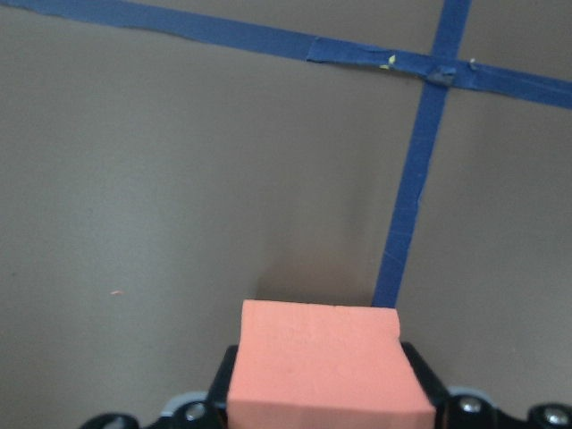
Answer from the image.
From the camera's point of view, is the surface at (307, 77) or the surface at (438, 411) farther away?

The surface at (307, 77) is further away.

From the camera's point of view, is the surface at (78, 402) or the surface at (315, 19) farther away?

The surface at (78, 402) is further away.

depth from camera for the surface at (132, 320)

About 17.6 cm from the camera.

Compute the depth of the surface at (189, 181) in camera coordinates.

Around 16.4 cm.

If I'm looking through this camera, how far away is the surface at (126, 151)?

16.2 cm, roughly.

If you measured straight from the surface at (189, 181) to the surface at (307, 77) with a ruler, what would you get?

My estimate is 6.1 cm.

how far is the surface at (315, 19) from the surface at (132, 320) in real life

It's about 14.1 cm.

